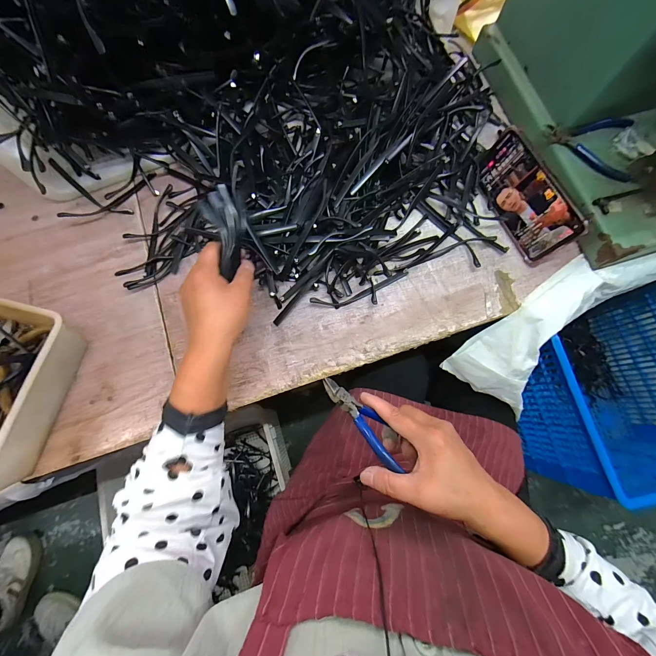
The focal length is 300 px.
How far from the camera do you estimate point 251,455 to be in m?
1.02

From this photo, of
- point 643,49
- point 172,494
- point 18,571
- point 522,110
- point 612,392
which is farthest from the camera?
point 612,392

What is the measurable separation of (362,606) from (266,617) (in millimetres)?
61

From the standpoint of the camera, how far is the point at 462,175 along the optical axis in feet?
1.43

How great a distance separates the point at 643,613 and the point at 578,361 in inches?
45.05

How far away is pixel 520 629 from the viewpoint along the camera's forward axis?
0.589ft

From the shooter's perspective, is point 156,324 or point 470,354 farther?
point 470,354

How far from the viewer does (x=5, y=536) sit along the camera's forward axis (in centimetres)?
95.3

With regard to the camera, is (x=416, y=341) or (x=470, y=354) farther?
(x=470, y=354)

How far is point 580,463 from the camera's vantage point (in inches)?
29.14

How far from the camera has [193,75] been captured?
0.39 m

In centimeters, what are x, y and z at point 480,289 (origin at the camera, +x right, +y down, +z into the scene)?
(20.7, -5.2, 40.6)

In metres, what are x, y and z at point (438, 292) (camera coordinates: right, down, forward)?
(0.150, -0.048, 0.404)

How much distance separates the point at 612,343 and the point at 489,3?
1122 mm

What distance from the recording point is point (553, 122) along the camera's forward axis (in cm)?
41.8

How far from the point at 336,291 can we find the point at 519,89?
42.3 centimetres

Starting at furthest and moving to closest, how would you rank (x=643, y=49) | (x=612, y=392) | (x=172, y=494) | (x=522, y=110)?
1. (x=612, y=392)
2. (x=522, y=110)
3. (x=643, y=49)
4. (x=172, y=494)

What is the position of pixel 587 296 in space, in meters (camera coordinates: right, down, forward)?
(0.351, -0.043, 0.405)

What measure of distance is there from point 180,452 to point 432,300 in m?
0.34

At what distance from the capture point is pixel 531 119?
43.8 centimetres

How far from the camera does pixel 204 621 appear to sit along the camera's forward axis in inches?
7.67

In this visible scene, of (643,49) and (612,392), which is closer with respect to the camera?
(643,49)

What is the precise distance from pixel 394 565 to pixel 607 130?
0.59 metres
